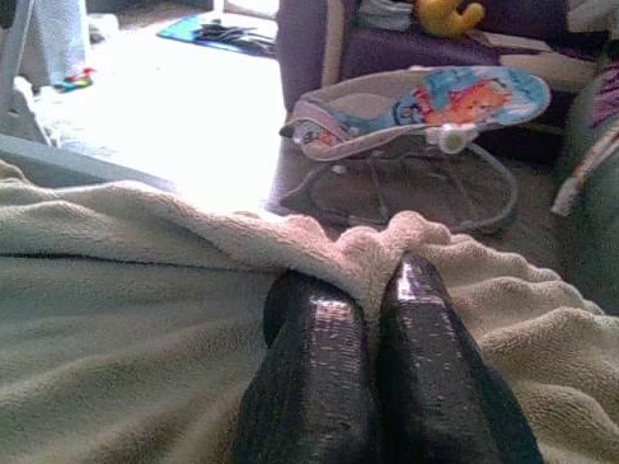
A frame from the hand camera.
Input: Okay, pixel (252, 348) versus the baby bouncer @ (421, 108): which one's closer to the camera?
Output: pixel (252, 348)
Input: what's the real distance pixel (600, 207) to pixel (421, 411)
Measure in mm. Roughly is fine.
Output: 1046 mm
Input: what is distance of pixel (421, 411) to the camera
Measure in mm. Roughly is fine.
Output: 59 mm
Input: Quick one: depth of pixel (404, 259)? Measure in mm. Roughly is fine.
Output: 91 mm
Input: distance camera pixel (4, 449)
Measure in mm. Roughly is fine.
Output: 80 mm
